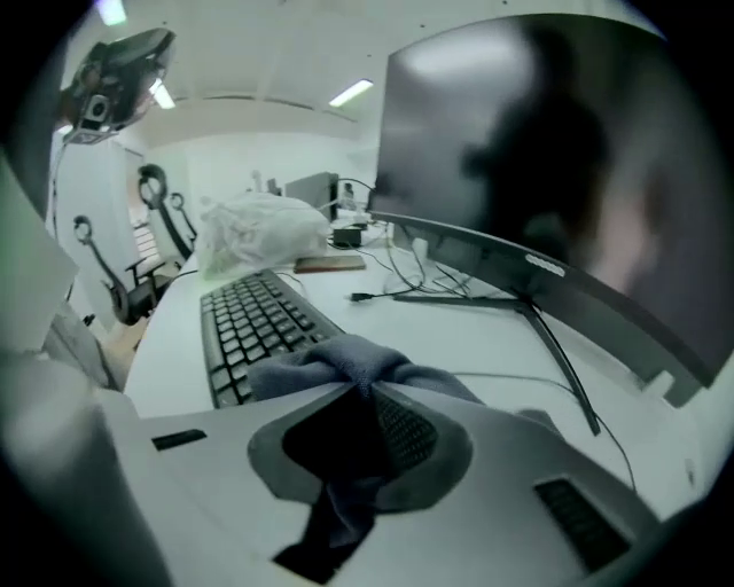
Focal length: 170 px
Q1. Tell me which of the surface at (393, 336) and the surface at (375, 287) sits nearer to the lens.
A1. Between the surface at (393, 336) and the surface at (375, 287), the one more in the foreground is the surface at (393, 336).

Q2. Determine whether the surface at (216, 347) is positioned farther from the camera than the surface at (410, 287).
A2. No

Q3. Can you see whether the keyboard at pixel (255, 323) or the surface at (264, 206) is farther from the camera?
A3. Between the keyboard at pixel (255, 323) and the surface at (264, 206), the object deeper in the scene is the surface at (264, 206).

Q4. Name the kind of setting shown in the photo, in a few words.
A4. An office with a white desk

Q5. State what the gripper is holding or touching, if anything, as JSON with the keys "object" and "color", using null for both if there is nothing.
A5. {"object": "cloth", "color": "dark blue-grey"}

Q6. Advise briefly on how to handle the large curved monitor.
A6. Hold it by its frame, not the screen.

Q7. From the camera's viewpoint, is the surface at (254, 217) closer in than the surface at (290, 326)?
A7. No

